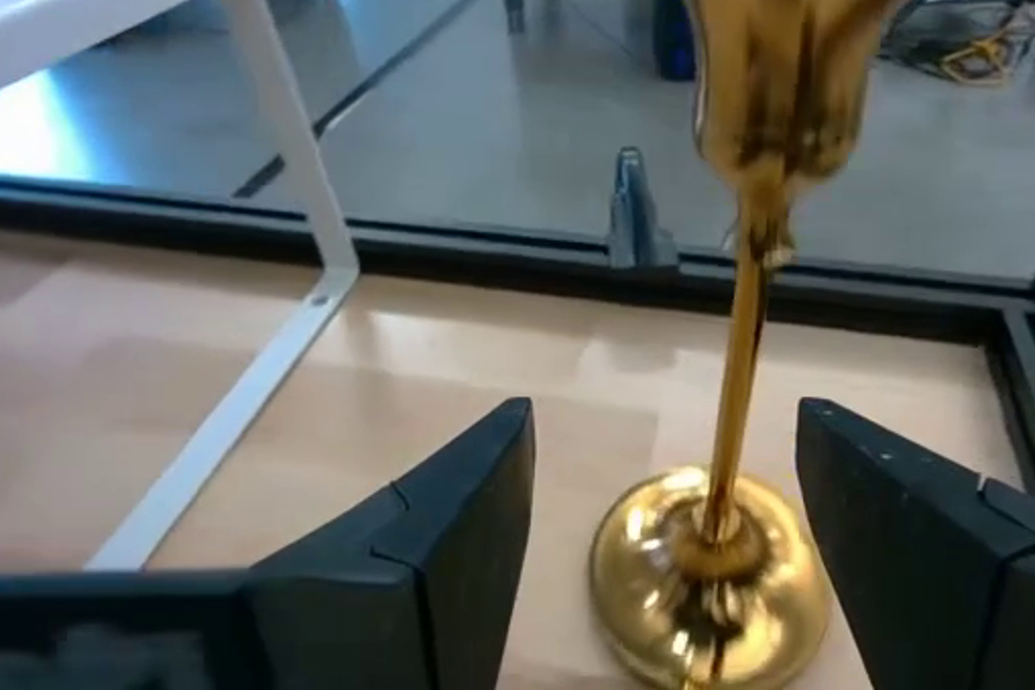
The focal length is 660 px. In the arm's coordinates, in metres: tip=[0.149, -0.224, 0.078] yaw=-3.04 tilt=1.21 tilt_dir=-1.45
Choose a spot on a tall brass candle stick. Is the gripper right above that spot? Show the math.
Tall brass candle stick: at (708, 585)
Where the gripper would land: (679, 636)
Gap right in the image ≈ 0.008 m
Gap up in the image ≈ 0.011 m
Image right, in the arm's axes = (cos(yaw), sin(yaw)) = (cos(-3.04), sin(-3.04)) = (-0.995, -0.101)
Image up, in the arm's axes = (-sin(yaw), cos(yaw)) = (0.101, -0.995)
Move = gap right · image right + gap up · image up = 0.008 · (-0.995, -0.101) + 0.011 · (0.101, -0.995) = (-0.007, -0.012) m
Goal = tip + move = (0.149, -0.224) + (-0.007, -0.012) = (0.142, -0.236) m
Distance to move = √((-0.007)² + (-0.012)²) = 0.014 m
Lined up (within 0.02 m)? 0.014 < 0.02, so yes
